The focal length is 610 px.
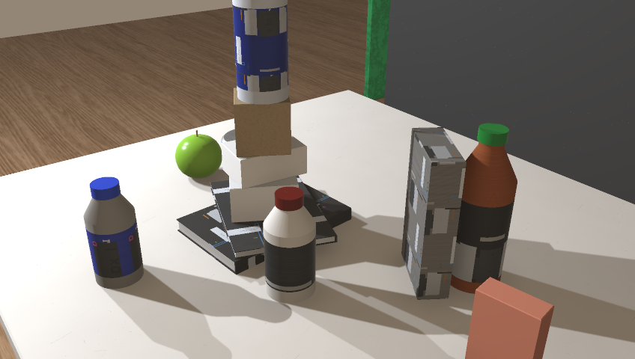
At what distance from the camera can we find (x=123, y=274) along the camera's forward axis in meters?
0.672

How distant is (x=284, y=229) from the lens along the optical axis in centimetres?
62.0

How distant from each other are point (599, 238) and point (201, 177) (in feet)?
1.828

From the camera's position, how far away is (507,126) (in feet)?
5.271

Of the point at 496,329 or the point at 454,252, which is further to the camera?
the point at 454,252

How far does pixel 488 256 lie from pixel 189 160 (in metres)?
0.452

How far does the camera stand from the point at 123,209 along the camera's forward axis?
0.652m

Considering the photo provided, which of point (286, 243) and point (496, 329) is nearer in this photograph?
point (496, 329)

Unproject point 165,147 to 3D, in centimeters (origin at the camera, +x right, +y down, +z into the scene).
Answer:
(-25.7, -5.4, 102.4)

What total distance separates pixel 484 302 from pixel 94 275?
17.20 inches

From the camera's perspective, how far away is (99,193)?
25.03 inches

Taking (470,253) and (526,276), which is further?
(526,276)

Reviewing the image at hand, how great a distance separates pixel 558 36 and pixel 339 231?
92.2 centimetres

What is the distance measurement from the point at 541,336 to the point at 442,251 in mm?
148

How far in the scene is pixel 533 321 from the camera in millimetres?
503

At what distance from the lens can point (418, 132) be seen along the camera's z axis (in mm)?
655

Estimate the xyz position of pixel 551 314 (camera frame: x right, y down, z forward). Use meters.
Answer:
(0.199, 0.115, 0.516)

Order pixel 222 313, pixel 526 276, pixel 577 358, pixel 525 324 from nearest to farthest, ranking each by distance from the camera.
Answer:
pixel 525 324 < pixel 577 358 < pixel 222 313 < pixel 526 276

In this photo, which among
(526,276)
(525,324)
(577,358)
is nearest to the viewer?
(525,324)

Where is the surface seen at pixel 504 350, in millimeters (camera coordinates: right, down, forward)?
(165, 151, 534)

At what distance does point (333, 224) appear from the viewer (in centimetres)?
79.5

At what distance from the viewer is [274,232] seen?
2.044ft
